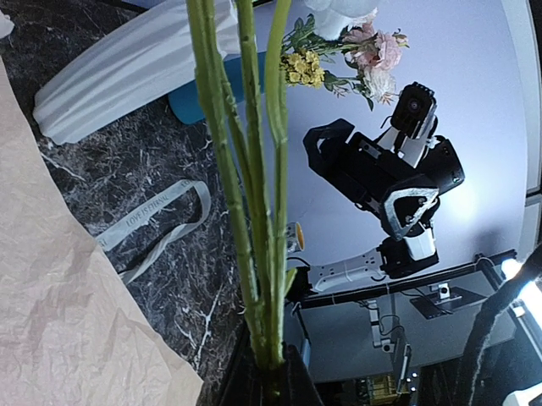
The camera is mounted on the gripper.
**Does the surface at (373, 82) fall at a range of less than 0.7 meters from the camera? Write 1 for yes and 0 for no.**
1

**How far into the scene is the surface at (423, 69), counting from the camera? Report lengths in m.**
0.677

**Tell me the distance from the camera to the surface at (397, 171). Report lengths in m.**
0.265

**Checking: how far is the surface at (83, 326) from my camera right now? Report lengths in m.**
0.244

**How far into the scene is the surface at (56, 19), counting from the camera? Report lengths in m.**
0.265

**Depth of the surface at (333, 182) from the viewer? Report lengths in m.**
0.307

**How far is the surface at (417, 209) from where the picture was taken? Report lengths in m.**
0.244

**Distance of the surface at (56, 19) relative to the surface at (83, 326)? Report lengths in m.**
0.385

